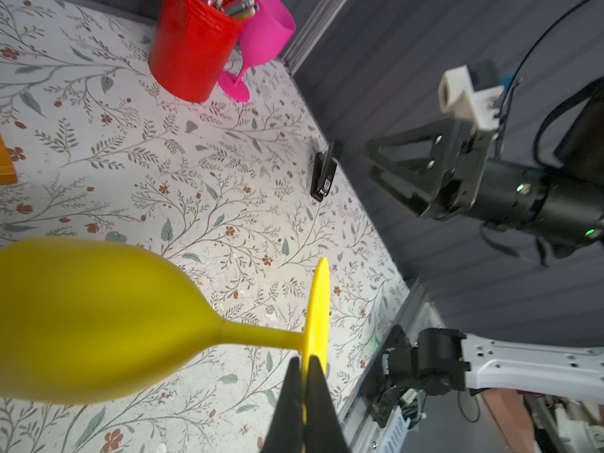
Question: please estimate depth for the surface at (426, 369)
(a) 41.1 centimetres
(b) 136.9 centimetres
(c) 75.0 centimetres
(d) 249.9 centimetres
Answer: a

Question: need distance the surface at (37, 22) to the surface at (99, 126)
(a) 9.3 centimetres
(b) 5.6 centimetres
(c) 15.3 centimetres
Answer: c

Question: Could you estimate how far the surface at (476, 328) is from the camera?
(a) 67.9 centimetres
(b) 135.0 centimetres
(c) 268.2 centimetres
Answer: a

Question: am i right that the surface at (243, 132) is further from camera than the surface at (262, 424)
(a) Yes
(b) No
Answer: a

